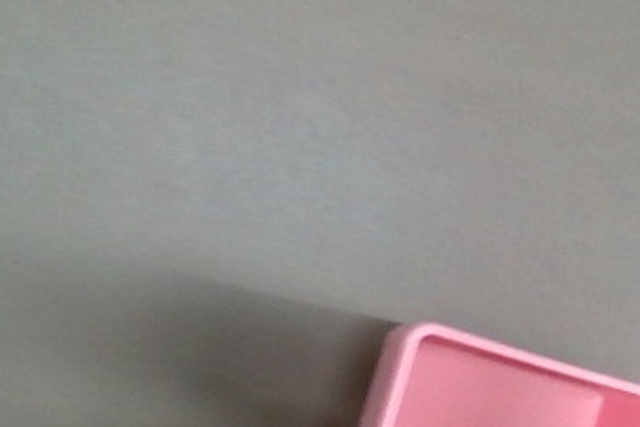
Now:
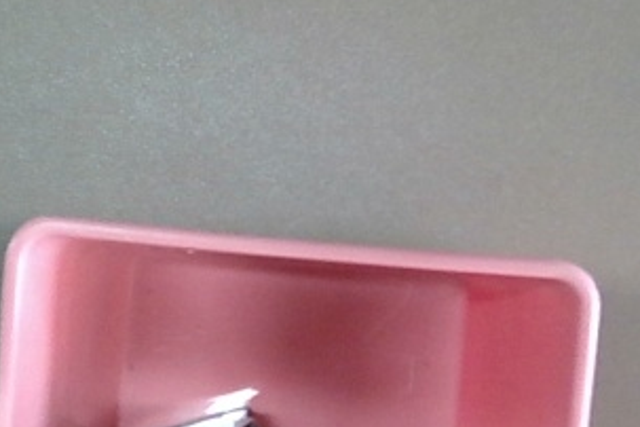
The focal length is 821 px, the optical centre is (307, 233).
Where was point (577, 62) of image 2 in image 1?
out of view
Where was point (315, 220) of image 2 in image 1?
[477, 314]
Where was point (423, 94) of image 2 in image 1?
[553, 237]
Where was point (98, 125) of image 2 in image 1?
[340, 239]
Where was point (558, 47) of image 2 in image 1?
out of view
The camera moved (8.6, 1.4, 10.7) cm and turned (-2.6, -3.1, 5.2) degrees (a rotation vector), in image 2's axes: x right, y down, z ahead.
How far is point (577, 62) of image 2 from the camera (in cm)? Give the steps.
In image 1: out of view, so can't triangulate
Depth by eye ≈ 21.8 cm
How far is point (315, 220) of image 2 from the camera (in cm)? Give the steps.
In image 1: (477, 314)
Lens distortion: small
Corrected for the turn = (477, 314) rotated by (2.6, 3.1, -5.2) degrees = (528, 259)
Parallax in x = 528 - 315 = 213 px
Pixels from centre = 528 - 307 = 221 px
Depth = (focal length * move right - pixels from centre * move ahead) / parallax = (821 * 8.6 - 221 * 10.7) / 213 = (7060.6 - 2364.7) / 213 = 4695.9 / 213 = 22.0 cm
